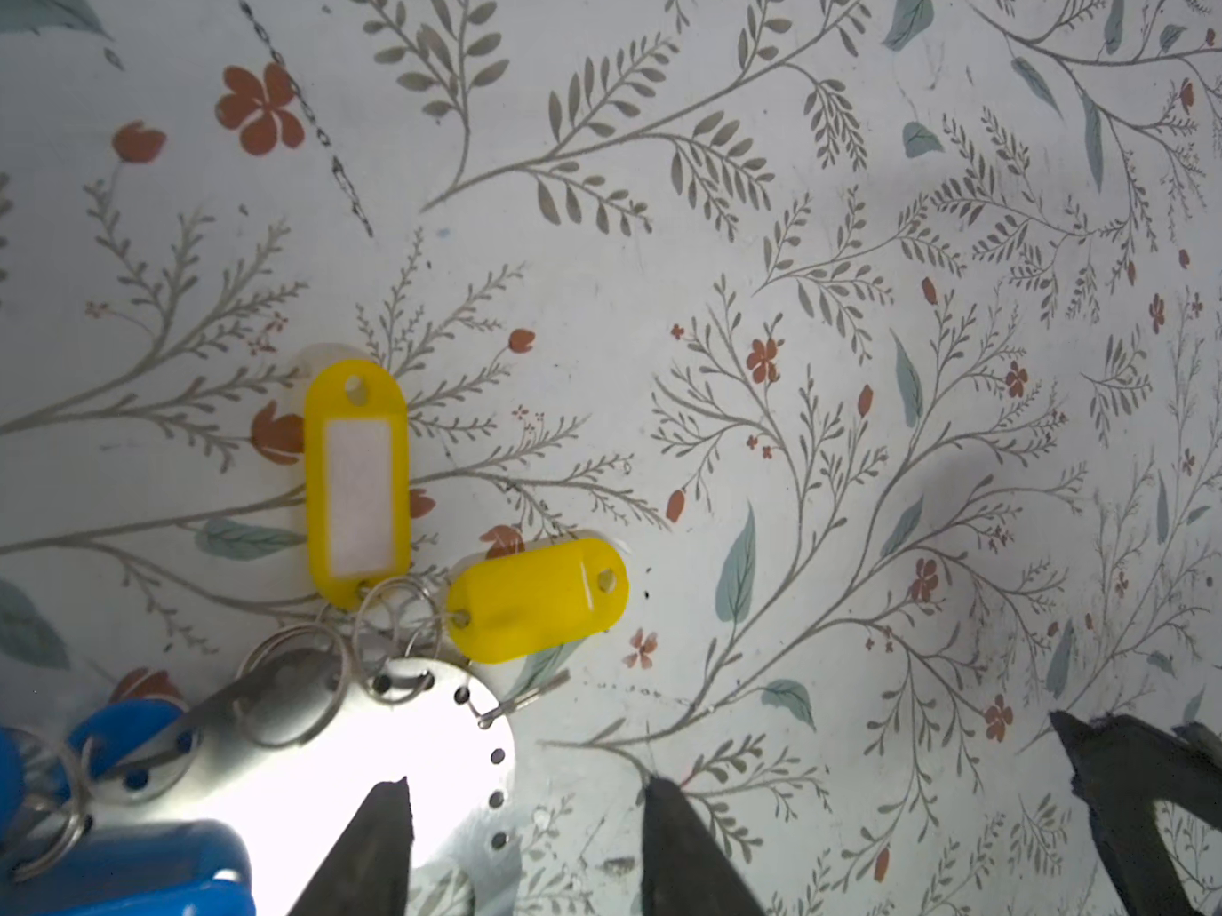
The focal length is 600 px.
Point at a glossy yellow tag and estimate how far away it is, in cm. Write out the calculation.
Pixel: (530, 601)
Opposite edges: (450, 622), (627, 578)
Size in the image = sqrt((627 - 450)^2 + (622 - 578)^2) = 182 px
True size: about 4.6 cm
Distance = focal length * true size / size in the image = 600 * 4.6 / 182 = 15.2 cm
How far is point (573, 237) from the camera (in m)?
0.150
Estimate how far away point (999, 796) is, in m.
0.240
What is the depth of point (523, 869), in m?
0.149
